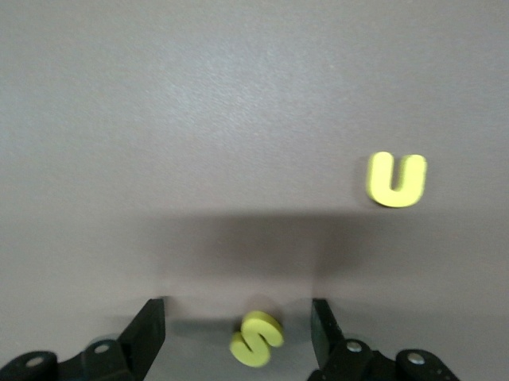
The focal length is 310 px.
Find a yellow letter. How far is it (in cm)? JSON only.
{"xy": [260, 332], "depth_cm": 14.5}
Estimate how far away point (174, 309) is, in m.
0.154
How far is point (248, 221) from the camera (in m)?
0.148
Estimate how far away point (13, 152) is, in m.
0.151
